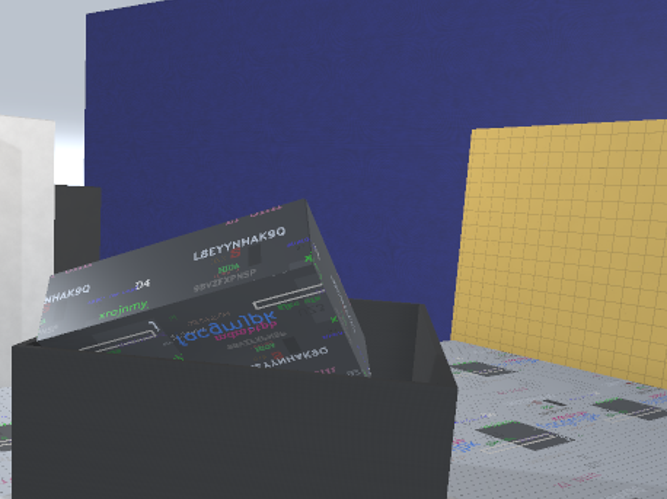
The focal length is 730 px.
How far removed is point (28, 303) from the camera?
2479mm

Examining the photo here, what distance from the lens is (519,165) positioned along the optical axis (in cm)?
178.3

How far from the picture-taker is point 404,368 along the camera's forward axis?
86.1 centimetres

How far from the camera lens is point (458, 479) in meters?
0.910

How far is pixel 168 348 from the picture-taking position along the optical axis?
1.651 feet

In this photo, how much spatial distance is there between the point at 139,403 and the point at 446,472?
20.6cm

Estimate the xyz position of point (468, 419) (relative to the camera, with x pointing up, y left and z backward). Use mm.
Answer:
(-273, -213, -1182)

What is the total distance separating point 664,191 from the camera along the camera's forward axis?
1540 millimetres

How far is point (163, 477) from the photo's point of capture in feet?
1.574

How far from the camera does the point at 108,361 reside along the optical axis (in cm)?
47.8

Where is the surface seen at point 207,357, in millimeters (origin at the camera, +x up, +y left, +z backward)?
(-77, 90, -514)

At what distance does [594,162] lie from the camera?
1.648 m

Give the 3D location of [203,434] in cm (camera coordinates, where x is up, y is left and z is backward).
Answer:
(-12.4, 8.7, -47.6)
